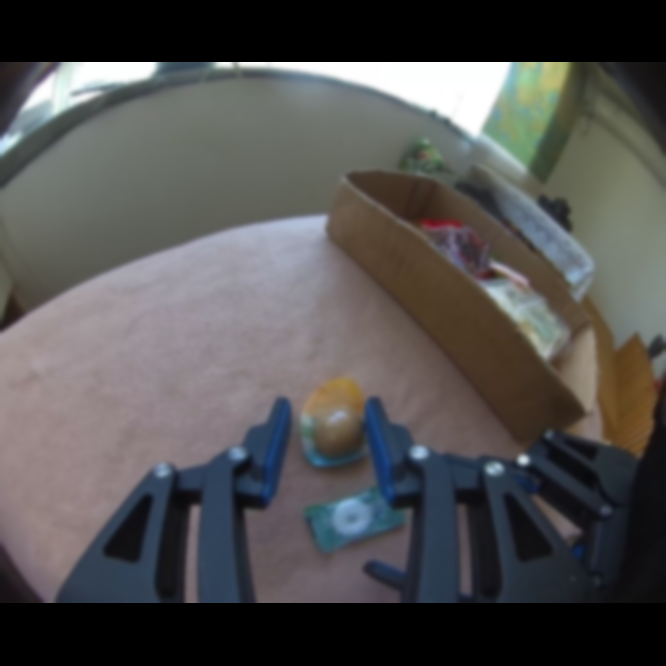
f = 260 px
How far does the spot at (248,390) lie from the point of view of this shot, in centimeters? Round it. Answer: 13 cm.
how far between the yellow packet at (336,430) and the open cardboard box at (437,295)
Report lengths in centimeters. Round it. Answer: 10 cm.
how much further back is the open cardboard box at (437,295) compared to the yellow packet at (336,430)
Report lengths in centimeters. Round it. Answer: 4 cm.
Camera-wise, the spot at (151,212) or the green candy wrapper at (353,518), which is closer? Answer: The green candy wrapper at (353,518).
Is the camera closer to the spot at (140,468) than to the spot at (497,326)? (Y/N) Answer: Y.
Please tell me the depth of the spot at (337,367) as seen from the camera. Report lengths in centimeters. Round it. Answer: 15 cm.
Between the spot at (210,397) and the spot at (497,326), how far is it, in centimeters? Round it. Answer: 16 cm.
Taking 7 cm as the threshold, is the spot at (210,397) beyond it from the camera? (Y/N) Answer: Y.
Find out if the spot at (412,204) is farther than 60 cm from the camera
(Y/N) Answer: N.
